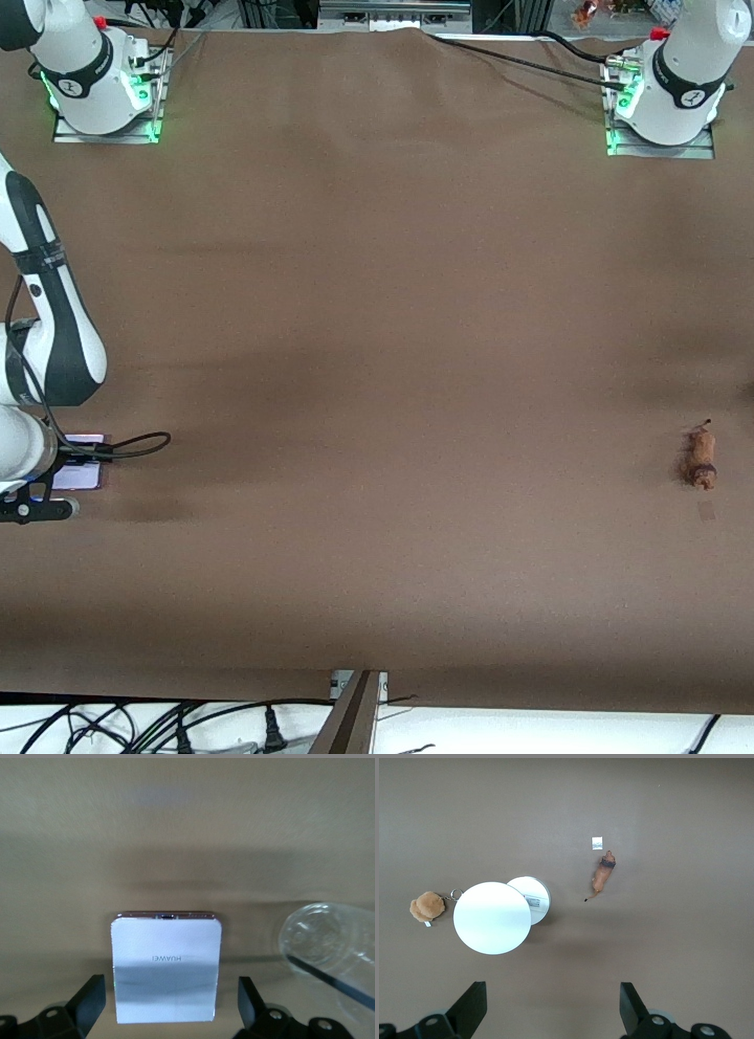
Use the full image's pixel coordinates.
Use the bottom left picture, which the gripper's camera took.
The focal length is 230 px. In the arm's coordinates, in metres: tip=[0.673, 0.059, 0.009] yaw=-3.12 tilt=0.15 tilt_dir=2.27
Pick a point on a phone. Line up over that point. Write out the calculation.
Phone: at (165, 968)
Going straight down, the gripper lands at: (174, 980)
Error right in the picture ~ -0.006 m
Error up in the picture ~ 0.010 m
Picture right, in the arm's axes = (cos(yaw), sin(yaw)) = (cos(-3.12), sin(-3.12)) = (-1.000, -0.022)
Picture up, in the arm's axes = (-sin(yaw), cos(yaw)) = (0.022, -1.000)
Move = error right * picture right + error up * picture up = -0.006 * (-1.000, -0.022) + 0.010 * (0.022, -1.000) = (0.006, -0.010) m
Goal = tip + move = (0.673, 0.059) + (0.006, -0.010) = (0.679, 0.049) m
Distance to move = sqrt(0.006**2 + (-0.010)**2) = 0.012 m
Lined up already (within 0.02 m)? 0.012 < 0.02, so yes
